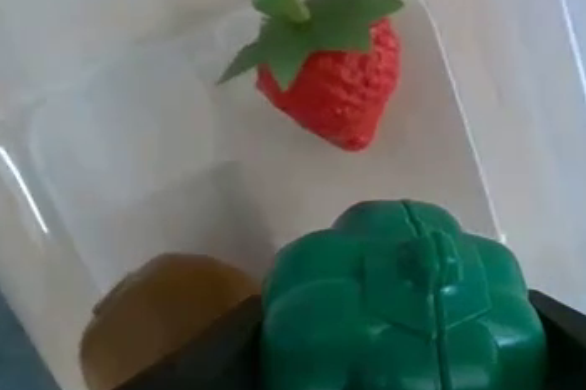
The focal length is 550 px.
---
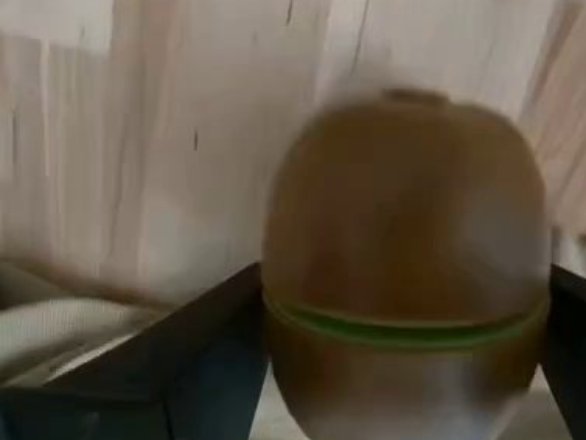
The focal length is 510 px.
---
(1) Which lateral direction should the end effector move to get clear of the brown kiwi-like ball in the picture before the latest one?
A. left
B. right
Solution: B.
